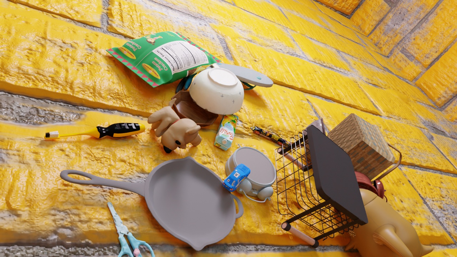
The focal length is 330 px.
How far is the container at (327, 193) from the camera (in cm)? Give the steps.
Edge pixels: (302, 132), (332, 237)
Physical span ≈ 25.9 cm
Apparent span = √((332 - 302)² + (237 - 132)²) = 109 px
Depth = focal length · physical span / apparent span = 330 · 25.9 / 109 = 78.4 cm
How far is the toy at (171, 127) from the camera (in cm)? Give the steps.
Edge pixels: (169, 101), (199, 143)
Physical span ≈ 11.4 cm
Apparent span = √((199 - 169)² + (143 - 101)²) = 52 px
Depth = focal length · physical span / apparent span = 330 · 11.4 / 52 = 72.3 cm
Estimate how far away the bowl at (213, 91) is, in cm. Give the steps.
Edge pixels: (189, 91), (244, 91)
Physical span ≈ 14.9 cm
Apparent span = 244 - 189 = 55 px
Depth = focal length · physical span / apparent span = 330 · 14.9 / 55 = 89.4 cm
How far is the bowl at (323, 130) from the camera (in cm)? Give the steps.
Edge pixels: (322, 118), (308, 161)
Physical span ≈ 13.7 cm
Apparent span = √((322 - 308)² + (161 - 118)²) = 45 px
Depth = focal length · physical span / apparent span = 330 · 13.7 / 45 = 100.5 cm
